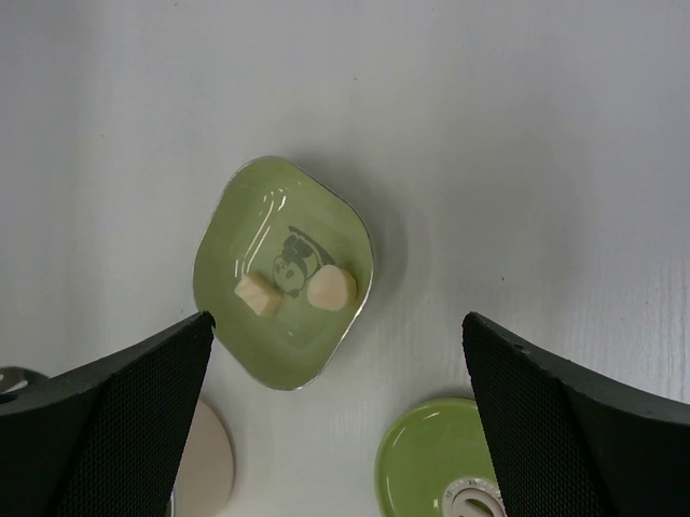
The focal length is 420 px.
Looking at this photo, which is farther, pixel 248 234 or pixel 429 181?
pixel 248 234

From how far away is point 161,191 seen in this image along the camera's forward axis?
409 mm

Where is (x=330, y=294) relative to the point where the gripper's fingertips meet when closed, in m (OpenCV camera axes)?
(-0.006, 0.001, 0.134)

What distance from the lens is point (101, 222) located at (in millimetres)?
463

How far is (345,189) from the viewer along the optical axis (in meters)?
0.301

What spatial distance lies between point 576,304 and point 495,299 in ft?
0.138

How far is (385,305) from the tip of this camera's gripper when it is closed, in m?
0.139

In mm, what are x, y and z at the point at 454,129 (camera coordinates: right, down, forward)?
(68, -82, 260)

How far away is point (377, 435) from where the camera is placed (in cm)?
28.7

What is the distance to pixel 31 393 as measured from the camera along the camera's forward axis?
80 mm

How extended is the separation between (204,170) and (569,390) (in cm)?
35.7

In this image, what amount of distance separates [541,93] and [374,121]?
105mm

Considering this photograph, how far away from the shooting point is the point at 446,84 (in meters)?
0.263

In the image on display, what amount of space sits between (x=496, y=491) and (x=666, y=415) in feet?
0.680

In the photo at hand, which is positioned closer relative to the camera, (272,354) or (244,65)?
(272,354)

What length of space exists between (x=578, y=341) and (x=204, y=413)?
0.293 meters

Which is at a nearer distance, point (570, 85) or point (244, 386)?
point (570, 85)

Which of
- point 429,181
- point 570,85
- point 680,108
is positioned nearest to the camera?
point 680,108

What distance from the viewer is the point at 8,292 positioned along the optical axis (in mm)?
587

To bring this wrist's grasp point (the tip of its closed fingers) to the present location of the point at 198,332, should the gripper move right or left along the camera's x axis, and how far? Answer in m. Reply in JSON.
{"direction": "left", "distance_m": 0.043}

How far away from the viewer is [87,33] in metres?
0.480

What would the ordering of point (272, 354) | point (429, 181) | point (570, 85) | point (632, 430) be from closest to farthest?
point (632, 430), point (570, 85), point (429, 181), point (272, 354)

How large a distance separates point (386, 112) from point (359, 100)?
0.024 meters

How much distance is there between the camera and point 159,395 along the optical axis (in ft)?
0.347

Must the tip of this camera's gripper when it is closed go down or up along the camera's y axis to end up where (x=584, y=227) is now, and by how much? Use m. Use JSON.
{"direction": "up", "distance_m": 0.039}

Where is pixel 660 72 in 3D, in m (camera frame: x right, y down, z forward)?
(0.156, -0.094, 0.206)

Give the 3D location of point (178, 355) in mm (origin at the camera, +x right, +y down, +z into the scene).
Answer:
(-47, 26, 118)
